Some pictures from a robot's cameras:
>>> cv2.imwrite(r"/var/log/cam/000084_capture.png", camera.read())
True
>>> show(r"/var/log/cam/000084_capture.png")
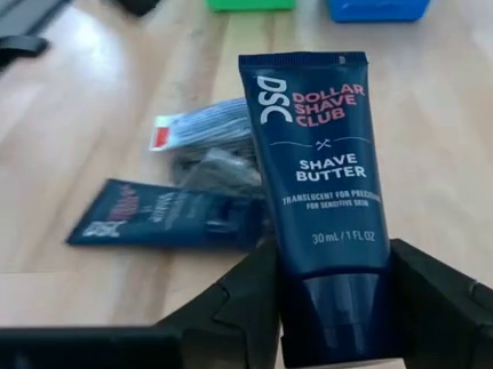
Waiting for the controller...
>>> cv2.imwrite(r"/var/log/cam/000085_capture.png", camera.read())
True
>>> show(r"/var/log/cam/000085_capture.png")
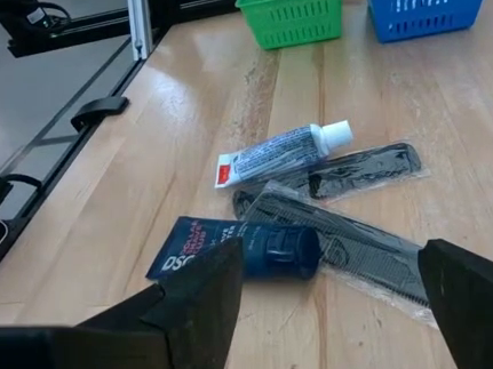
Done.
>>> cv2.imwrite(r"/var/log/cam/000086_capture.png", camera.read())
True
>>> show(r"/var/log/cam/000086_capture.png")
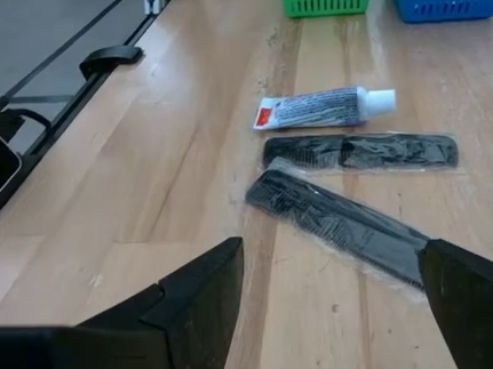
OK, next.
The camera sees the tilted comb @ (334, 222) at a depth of 20.1 centimeters.
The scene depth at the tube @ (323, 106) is 24.9 centimeters.
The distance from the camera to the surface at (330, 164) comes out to 23.5 centimeters.
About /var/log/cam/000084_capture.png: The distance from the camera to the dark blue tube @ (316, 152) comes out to 9.5 centimeters.
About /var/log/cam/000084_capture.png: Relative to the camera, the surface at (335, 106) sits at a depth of 9.6 centimeters.
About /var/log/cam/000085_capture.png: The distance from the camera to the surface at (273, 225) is 19.9 centimeters.
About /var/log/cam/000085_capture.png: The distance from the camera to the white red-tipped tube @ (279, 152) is 25.1 centimeters.
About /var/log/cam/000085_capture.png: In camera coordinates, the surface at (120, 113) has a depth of 40.0 centimeters.
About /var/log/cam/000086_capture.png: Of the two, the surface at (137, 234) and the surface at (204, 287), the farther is the surface at (137, 234).
